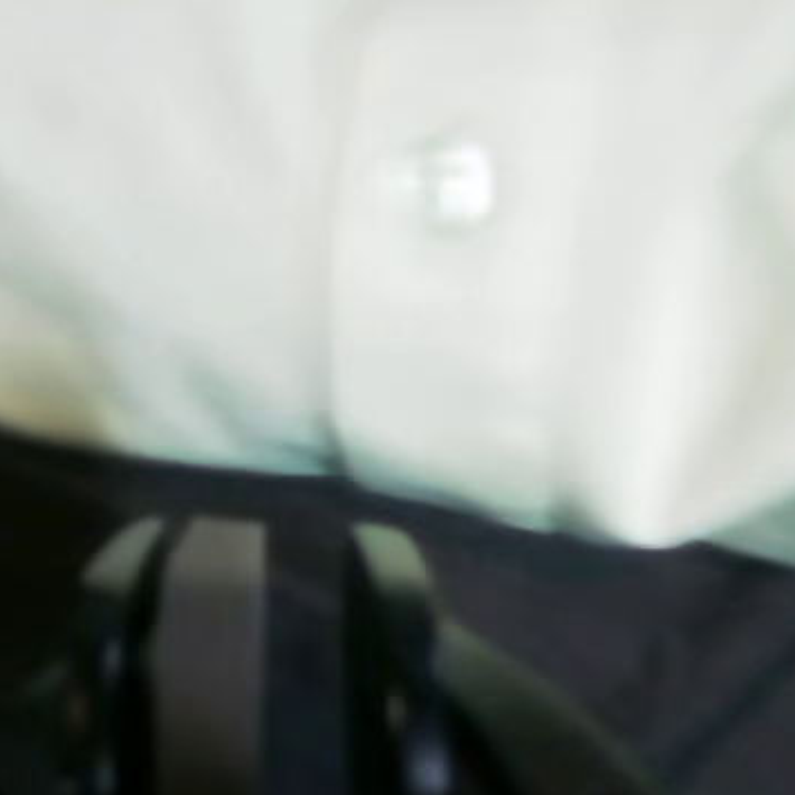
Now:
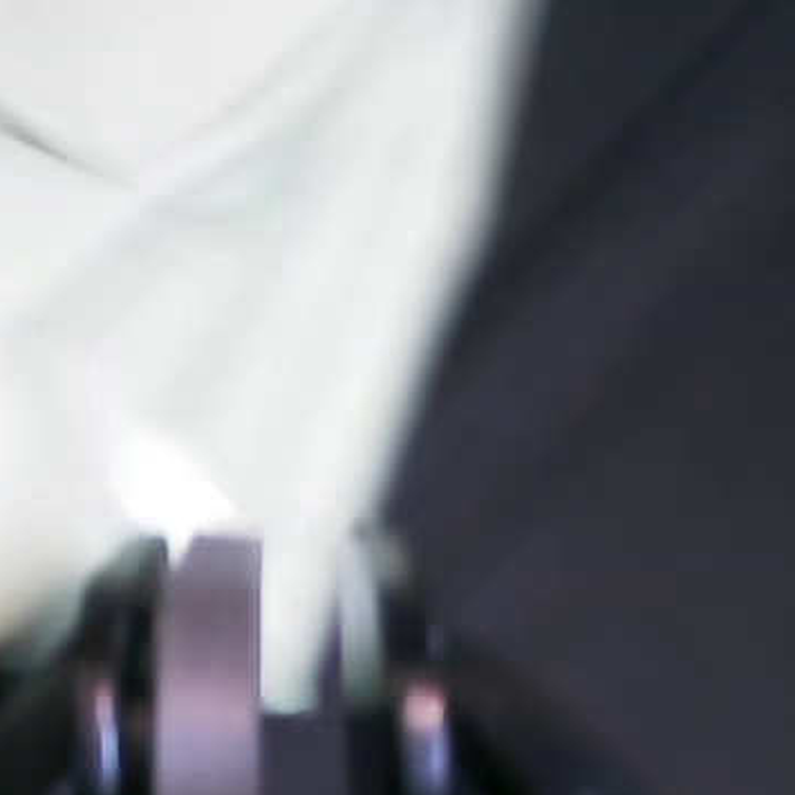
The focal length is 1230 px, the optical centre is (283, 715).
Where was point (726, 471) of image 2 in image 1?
out of view
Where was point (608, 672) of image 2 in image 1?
out of view
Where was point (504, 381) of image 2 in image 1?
out of view
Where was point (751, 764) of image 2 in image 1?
out of view
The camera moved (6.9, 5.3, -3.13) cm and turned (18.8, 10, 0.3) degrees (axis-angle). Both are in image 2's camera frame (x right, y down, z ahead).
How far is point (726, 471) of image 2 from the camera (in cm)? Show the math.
Match in image 1: out of view, so can't triangulate
Depth ≈ 24.1 cm
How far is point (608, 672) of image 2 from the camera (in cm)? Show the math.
Match in image 1: out of view, so can't triangulate
Depth ≈ 23.5 cm
